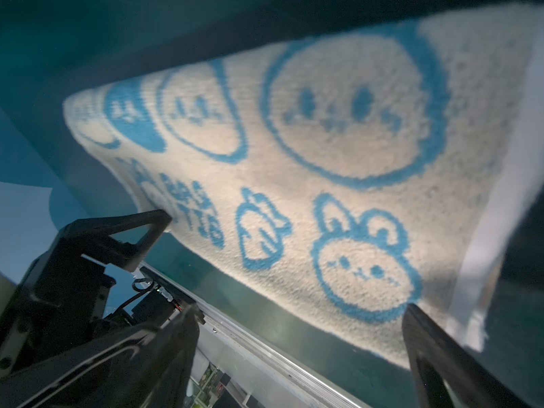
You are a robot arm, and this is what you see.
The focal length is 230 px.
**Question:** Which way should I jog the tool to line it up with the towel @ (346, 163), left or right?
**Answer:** right

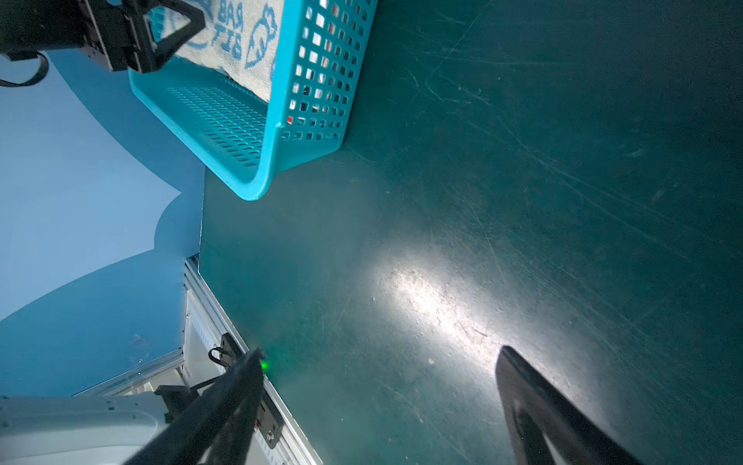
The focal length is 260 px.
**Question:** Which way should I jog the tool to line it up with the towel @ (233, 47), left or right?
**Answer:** left

